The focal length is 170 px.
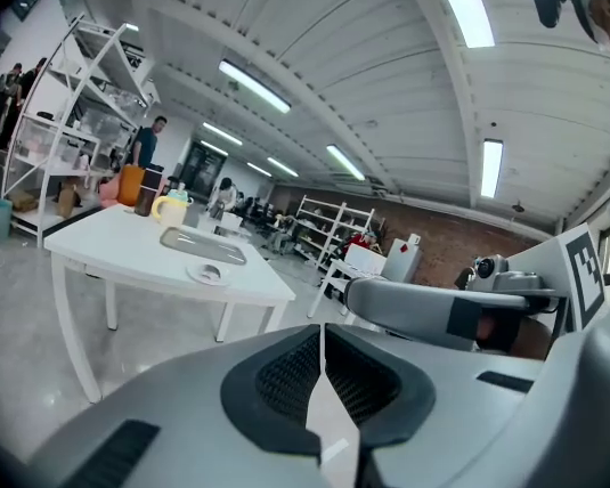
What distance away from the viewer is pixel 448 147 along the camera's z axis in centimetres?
182.9

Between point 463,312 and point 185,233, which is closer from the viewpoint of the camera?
point 463,312

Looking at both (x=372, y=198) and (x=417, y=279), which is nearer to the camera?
(x=417, y=279)

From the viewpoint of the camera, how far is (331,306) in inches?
103.24

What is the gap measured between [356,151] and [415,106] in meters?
1.455

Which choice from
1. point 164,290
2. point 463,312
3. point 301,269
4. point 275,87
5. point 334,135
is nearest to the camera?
point 463,312

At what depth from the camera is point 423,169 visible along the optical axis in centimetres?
268.0

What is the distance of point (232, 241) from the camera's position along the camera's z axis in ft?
3.340

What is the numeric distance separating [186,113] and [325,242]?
5.752 meters

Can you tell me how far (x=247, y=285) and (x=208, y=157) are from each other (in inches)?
237.30

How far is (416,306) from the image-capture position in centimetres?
7.4

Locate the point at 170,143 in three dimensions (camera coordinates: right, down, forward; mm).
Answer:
(-4309, -3097, 4268)

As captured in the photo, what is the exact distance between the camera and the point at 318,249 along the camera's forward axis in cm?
508.1

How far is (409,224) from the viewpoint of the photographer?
11.803ft

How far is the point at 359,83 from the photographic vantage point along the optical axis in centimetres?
160.2

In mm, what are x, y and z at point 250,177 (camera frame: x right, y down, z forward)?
(-1904, -2271, 5620)

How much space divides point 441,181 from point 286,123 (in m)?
3.502

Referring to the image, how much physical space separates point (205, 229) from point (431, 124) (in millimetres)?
3752

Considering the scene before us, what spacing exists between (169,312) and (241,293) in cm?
112.6

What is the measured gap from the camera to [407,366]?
59mm

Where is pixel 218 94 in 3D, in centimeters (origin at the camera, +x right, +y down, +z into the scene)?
(-193.2, -316.2, 279.5)

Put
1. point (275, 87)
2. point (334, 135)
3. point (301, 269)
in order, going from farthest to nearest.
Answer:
point (301, 269) > point (334, 135) > point (275, 87)

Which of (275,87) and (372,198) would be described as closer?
(275,87)
